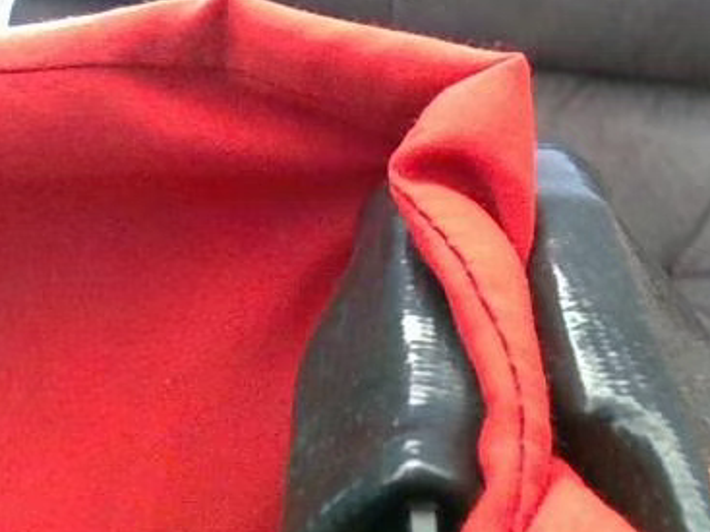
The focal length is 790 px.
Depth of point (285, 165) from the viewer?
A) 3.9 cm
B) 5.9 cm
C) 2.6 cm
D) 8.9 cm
D
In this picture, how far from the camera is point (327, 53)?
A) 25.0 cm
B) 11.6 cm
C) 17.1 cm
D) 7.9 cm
D
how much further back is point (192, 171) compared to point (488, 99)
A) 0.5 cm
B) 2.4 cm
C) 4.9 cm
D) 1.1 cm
B
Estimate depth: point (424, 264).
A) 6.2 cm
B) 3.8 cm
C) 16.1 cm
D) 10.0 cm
A
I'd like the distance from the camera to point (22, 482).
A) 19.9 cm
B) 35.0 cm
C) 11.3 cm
C
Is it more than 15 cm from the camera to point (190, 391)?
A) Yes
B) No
B
